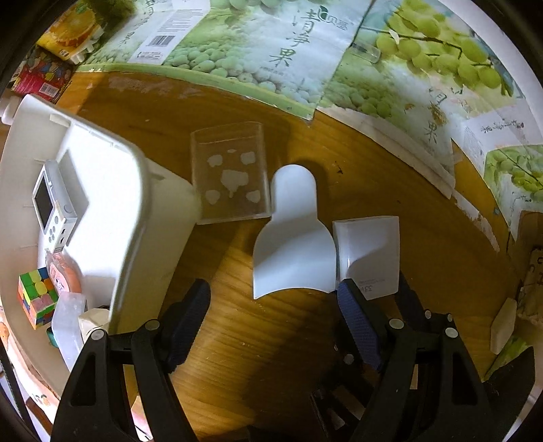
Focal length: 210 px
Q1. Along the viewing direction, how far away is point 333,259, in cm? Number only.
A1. 12.7

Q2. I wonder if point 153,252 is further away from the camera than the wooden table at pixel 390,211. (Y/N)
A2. N

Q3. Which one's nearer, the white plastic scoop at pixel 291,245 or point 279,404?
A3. white plastic scoop at pixel 291,245

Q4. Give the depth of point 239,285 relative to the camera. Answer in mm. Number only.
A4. 149

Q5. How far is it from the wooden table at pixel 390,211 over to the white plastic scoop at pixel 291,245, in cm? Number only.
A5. 8.7

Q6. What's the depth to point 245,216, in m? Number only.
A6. 0.143

